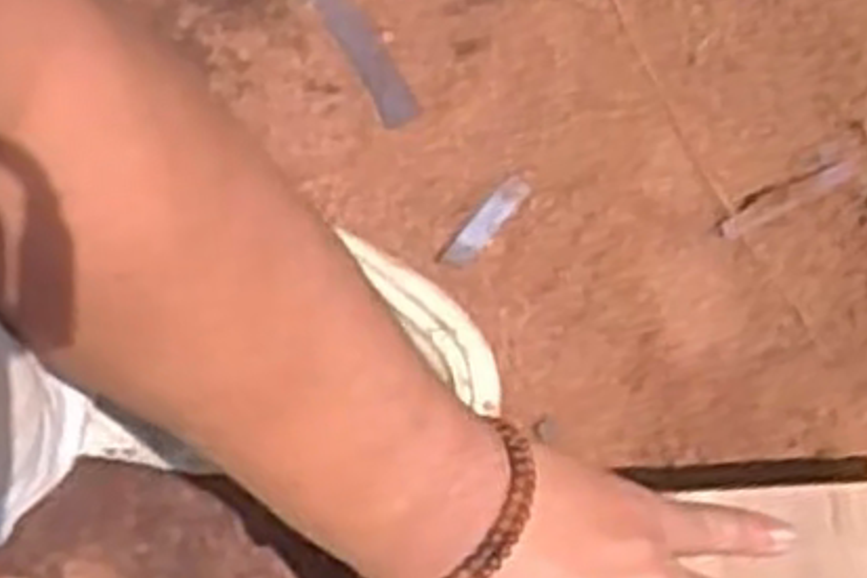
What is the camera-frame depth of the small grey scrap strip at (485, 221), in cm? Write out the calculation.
Opposite edges: (522, 178), (451, 264)
Actual size parallel to the image plane ≈ 4.9 cm
Size in pixels = √((522 - 451)² + (264 - 178)²) = 112 px
Focal length ≈ 1400 px
Depth = focal length · actual size / size in pixels = 1400 · 4.9 / 112 = 61.3 cm
